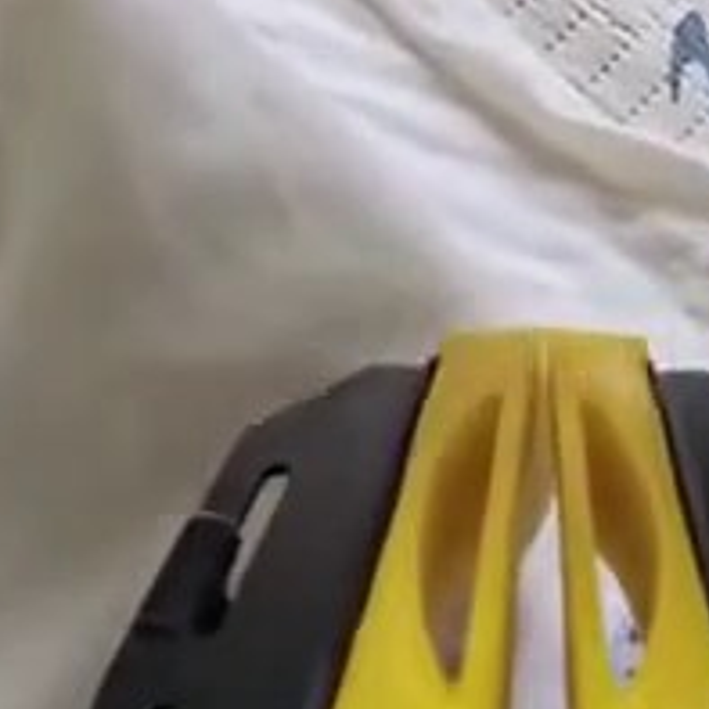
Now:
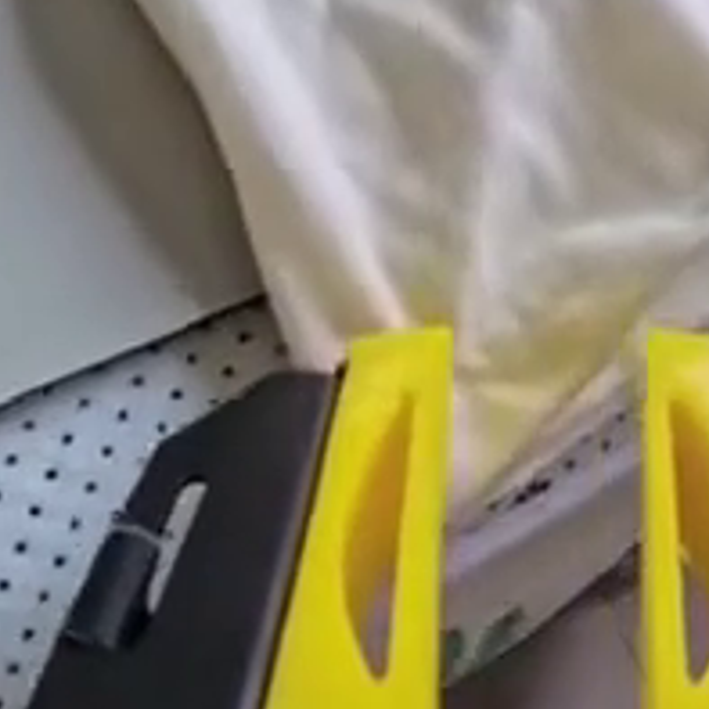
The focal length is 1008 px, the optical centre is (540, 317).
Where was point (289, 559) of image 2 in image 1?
moved
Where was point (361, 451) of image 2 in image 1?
moved
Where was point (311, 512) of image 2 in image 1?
moved
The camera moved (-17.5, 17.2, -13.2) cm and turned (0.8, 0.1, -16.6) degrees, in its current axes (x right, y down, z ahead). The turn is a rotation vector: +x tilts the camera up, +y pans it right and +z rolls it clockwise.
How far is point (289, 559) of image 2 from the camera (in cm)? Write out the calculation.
Match in image 1: it moved, so can't triangulate
Estimated depth: about 8.7 cm
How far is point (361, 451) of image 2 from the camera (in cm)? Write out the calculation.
Match in image 1: it moved, so can't triangulate
Estimated depth: about 10.0 cm
